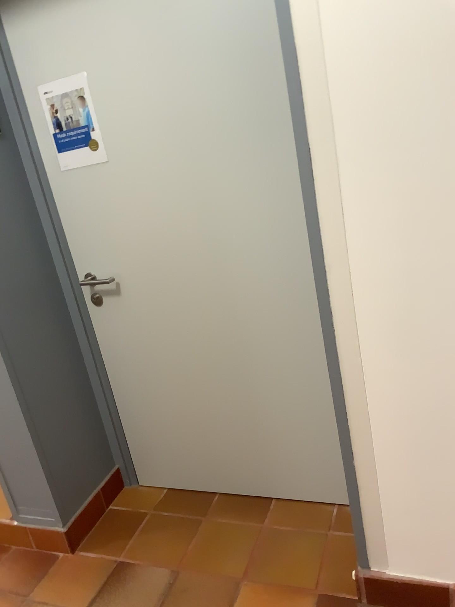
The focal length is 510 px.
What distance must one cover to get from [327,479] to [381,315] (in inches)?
38.1

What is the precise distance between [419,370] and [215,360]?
860 millimetres

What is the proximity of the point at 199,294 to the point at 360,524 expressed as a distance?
919 millimetres

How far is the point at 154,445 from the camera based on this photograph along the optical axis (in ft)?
7.24

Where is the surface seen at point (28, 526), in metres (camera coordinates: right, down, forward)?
(-0.80, 0.93, 2.05)

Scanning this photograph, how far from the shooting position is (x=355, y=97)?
1.09 metres

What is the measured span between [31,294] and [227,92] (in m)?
1.02

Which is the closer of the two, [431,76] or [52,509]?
[431,76]

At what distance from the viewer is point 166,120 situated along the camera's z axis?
1664 millimetres

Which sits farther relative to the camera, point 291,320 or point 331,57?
point 291,320

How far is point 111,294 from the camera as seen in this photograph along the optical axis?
2000mm

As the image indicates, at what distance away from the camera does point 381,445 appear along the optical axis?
1360 mm

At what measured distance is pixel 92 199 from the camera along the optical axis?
188 cm

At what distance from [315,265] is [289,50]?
19.2 inches

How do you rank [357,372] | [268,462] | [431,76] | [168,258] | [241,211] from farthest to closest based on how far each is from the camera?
[268,462] → [168,258] → [241,211] → [357,372] → [431,76]

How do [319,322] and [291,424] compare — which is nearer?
[319,322]

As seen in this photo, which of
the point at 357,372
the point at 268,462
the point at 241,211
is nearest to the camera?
the point at 357,372

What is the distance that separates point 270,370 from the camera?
186cm

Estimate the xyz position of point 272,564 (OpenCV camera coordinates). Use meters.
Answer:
(0.16, 0.92, 1.75)

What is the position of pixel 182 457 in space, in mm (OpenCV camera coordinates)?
(-189, 692, 2174)

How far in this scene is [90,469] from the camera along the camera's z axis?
2154 millimetres

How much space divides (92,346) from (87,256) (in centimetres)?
39

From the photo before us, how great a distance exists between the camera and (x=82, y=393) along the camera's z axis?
2.15 m
